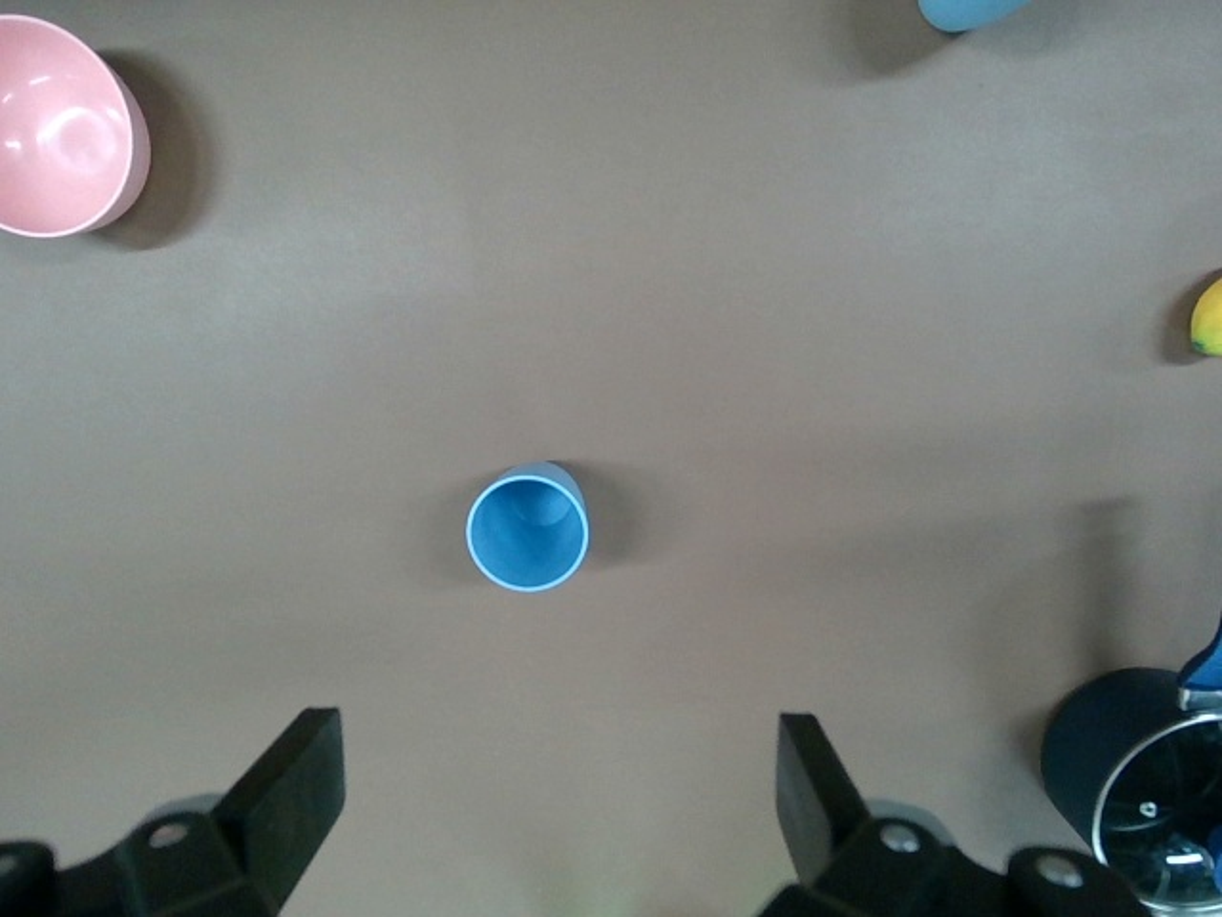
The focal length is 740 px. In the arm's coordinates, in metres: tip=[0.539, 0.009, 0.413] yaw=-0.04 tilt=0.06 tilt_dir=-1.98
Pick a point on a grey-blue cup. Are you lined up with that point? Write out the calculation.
Grey-blue cup: pixel (527, 524)
Spot straight below the gripper: (607, 449)
Gap right in the image ≈ -0.062 m
Gap up in the image ≈ -0.057 m
Image right, in the arm's axes = (cos(yaw), sin(yaw)) = (cos(-0.04), sin(-0.04)) = (0.999, -0.040)
Image up, in the arm's axes = (-sin(yaw), cos(yaw)) = (0.040, 0.999)
Move = gap right × image right + gap up × image up = -0.062 × (0.999, -0.040) + (-0.057) × (0.040, 0.999) = (-0.064, -0.054) m
Target = tip + move = (0.539, 0.009) + (-0.064, -0.054) = (0.475, -0.045) m
Distance to move = √((-0.064)² + (-0.054)²) = 0.084 m
Lined up (within 0.02 m)? 0.084 ≥ 0.02, so no
